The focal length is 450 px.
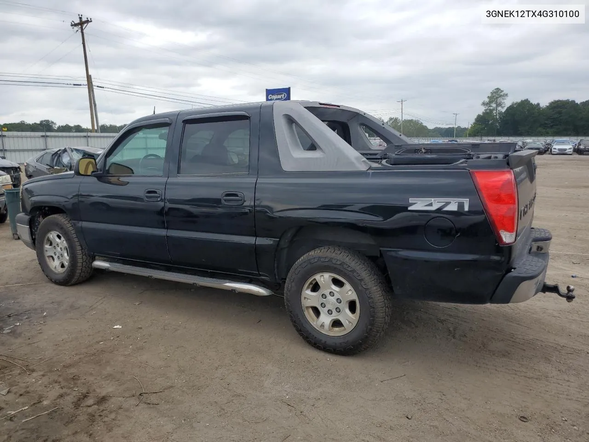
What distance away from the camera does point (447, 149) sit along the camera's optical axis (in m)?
4.29

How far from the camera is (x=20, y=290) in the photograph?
5.20 m

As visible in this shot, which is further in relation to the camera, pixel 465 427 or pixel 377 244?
pixel 377 244

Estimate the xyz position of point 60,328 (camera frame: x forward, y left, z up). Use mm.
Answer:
(4125, 2158, -985)

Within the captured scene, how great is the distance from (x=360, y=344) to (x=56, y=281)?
377cm

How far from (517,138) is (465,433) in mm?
79127

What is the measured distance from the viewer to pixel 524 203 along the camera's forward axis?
3.29 meters

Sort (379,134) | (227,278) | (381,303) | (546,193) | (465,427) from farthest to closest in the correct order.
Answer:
(546,193) > (379,134) > (227,278) > (381,303) > (465,427)

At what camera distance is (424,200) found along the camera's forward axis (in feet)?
9.92

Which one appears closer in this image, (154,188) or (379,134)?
(154,188)

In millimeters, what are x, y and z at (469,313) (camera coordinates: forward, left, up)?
(4305, -1677, -886)

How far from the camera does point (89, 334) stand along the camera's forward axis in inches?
157

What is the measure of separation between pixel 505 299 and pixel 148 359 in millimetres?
2655

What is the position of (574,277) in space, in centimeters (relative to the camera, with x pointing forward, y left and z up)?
(515, -322, -65)

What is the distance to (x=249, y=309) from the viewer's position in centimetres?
452

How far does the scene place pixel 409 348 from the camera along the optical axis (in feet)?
11.9

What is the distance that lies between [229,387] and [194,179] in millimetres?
1854

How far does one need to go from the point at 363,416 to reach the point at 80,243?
3.71 metres

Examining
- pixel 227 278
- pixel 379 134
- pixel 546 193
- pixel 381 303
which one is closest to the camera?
pixel 381 303

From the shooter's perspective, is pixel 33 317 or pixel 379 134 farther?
pixel 379 134

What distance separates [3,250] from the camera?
7.31 metres

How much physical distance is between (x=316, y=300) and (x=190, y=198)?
57.8 inches

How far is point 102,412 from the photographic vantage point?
9.25 feet
